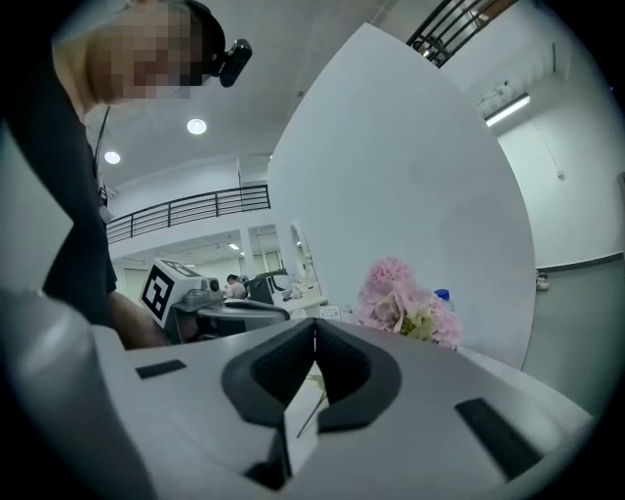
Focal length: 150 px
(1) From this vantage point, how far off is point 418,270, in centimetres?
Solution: 43.1 centimetres
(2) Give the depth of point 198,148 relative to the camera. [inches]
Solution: 127.7 inches
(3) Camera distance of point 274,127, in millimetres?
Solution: 3967 millimetres
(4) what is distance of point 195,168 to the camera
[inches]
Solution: 139.3 inches
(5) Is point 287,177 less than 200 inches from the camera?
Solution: yes
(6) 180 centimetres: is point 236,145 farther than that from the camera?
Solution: yes
